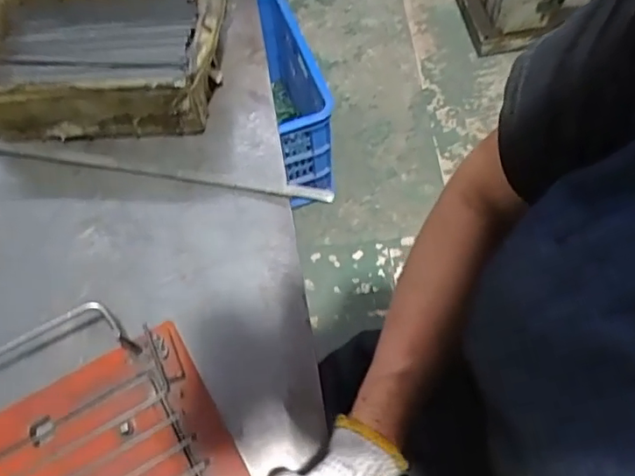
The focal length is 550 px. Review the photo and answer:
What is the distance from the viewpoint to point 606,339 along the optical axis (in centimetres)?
22.5

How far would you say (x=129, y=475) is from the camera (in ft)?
1.24

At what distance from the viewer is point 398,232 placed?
4.224 feet

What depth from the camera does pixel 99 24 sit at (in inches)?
21.79

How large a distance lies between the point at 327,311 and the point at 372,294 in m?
0.11

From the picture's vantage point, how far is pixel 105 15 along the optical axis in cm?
55.7

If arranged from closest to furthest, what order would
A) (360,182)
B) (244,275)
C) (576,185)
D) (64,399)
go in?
(576,185), (64,399), (244,275), (360,182)

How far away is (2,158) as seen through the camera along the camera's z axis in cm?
51.5

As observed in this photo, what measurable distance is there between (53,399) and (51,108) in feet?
0.83

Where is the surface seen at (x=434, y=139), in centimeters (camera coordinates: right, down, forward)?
(29.0, -24.3, 135.4)

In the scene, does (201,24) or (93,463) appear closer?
(93,463)

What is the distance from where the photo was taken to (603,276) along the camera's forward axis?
0.23 meters

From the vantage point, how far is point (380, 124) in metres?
1.38

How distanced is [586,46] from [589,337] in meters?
0.15

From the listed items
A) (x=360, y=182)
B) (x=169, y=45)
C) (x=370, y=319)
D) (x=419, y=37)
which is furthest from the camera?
(x=419, y=37)

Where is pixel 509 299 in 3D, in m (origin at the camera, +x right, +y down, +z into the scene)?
(0.100, 0.032, 0.287)

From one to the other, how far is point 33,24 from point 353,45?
43.67 inches

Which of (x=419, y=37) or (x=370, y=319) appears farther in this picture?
(x=419, y=37)

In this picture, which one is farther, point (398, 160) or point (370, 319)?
point (398, 160)

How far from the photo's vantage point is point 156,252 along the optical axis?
0.47 m

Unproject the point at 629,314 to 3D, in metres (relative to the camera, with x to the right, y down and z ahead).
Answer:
(0.123, 0.030, 0.218)

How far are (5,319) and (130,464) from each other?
6.81 inches

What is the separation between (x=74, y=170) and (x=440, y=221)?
13.52 inches
